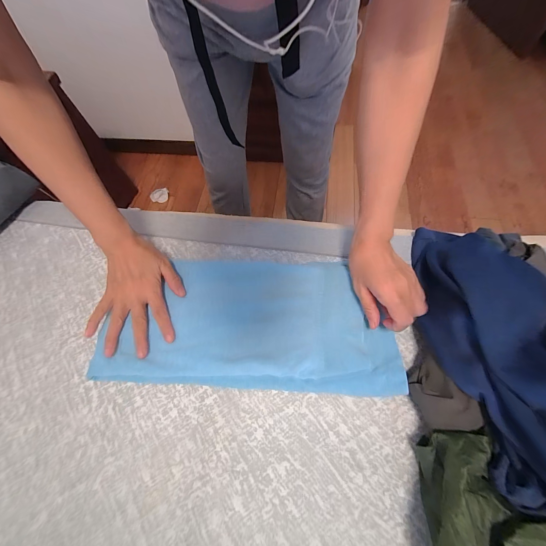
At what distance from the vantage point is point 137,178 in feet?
4.080

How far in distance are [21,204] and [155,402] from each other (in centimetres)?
50.3

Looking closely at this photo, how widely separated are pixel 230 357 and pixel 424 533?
29.5cm

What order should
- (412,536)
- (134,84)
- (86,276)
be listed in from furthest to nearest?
(134,84) → (86,276) → (412,536)

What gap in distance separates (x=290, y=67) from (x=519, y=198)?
4.431 ft

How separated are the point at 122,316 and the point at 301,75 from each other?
520mm

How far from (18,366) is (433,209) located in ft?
4.784

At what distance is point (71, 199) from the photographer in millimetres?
315

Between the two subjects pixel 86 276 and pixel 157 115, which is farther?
pixel 157 115

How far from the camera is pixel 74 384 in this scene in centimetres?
36.0

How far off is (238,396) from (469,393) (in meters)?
0.285

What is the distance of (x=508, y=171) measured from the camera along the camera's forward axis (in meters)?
1.221

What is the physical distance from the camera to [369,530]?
27.4cm

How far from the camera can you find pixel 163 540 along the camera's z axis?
282 mm

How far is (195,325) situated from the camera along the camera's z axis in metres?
0.355

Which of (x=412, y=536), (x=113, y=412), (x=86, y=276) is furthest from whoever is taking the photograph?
(x=86, y=276)

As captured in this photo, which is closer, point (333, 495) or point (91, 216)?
point (333, 495)

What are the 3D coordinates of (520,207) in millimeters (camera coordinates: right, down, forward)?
(1137, -299, 1100)

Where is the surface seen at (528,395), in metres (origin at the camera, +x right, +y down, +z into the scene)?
(0.244, 0.117, 0.229)

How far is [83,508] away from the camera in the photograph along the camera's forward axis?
0.298 meters

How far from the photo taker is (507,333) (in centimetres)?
25.8

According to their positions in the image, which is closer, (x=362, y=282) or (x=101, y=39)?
(x=362, y=282)

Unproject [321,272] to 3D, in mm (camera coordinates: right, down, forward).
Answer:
(74, -1, 371)
